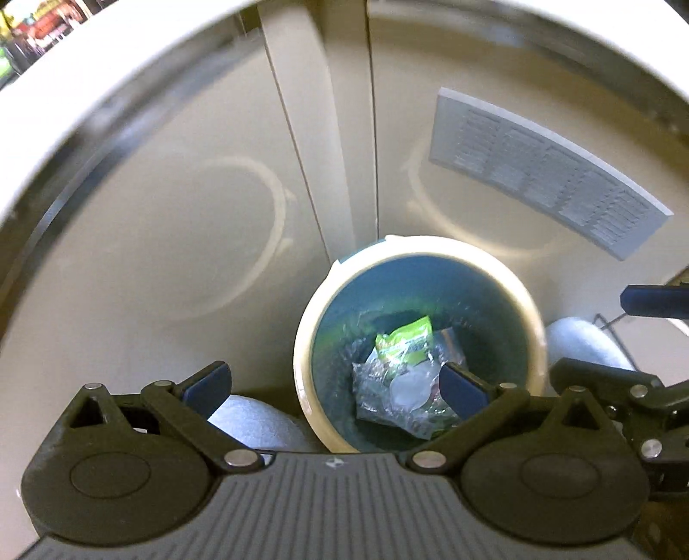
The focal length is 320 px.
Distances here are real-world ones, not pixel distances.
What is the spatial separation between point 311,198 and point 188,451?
0.324m

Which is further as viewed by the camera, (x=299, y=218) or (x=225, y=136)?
(x=299, y=218)

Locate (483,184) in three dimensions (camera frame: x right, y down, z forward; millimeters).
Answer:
(143, -102, 281)

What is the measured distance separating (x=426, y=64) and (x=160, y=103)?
0.648ft

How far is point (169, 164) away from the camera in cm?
16.8

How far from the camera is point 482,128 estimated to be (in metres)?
0.228

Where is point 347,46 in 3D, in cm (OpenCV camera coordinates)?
(0.7, -21.1, 22.1)

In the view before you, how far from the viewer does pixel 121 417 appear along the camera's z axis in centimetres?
6.6

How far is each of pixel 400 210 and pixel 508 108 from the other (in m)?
0.211

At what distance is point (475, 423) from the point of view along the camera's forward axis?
71 millimetres

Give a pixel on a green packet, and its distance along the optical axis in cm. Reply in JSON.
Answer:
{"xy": [405, 340], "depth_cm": 54.0}

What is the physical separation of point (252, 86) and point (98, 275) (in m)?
0.166

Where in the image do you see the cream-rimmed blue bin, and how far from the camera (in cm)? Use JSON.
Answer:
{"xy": [301, 340], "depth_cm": 35.8}

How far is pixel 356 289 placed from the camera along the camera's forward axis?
417 millimetres

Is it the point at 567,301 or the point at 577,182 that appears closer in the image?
the point at 577,182

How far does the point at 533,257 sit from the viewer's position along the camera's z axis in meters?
0.318

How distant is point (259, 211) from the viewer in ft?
0.908

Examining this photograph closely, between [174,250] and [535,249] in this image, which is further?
[535,249]

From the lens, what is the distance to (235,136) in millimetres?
206
